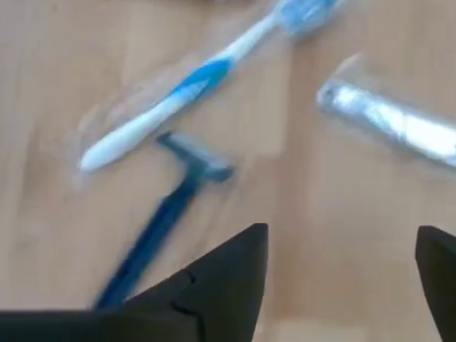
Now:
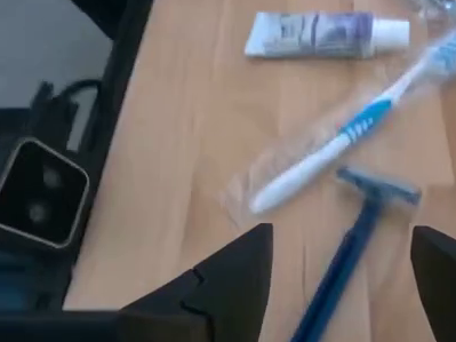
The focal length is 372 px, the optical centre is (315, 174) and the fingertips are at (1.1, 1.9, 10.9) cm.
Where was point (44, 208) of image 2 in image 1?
out of view
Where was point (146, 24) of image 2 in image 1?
out of view
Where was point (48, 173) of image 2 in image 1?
out of view
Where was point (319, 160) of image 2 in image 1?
[146, 122]
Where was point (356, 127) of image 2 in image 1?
[189, 88]
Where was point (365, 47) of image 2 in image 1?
out of view
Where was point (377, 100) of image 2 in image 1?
[216, 58]
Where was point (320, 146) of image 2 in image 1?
[150, 107]
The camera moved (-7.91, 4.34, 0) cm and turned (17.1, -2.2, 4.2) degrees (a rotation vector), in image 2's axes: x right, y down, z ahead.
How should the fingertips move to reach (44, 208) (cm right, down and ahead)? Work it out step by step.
Same point in image 1: out of view, so can't triangulate
Estimated depth ≈ 17.1 cm
Right of the camera = (x − centre x) × depth ÷ focal length = (44 − 315) × 17.1 ÷ 372 = -12.5 cm
Down from the camera = (y − centre y) × depth ÷ focal length = (208 − 174) × 17.1 ÷ 372 = 1.6 cm
From the fingertips = (right, down, depth) − fingertips = (-12.5, 1.6, 17.1) − (1.1, 1.9, 10.9) = (-13.6, -0.3, 6.2) cm
Would the fingertips close on that exact spot? no
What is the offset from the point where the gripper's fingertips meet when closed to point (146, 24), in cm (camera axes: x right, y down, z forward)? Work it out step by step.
Same point in image 1: out of view, so can't triangulate
Estimated depth ≈ 26.7 cm
Right of the camera ≈ -12.2 cm
Down from the camera ≈ -10.9 cm
From the fingertips = (right, down, depth) − fingertips = (-12.2, -10.9, 26.7) − (1.1, 1.9, 10.9) = (-13.3, -12.8, 15.8) cm
Would the fingertips close on that exact spot? no
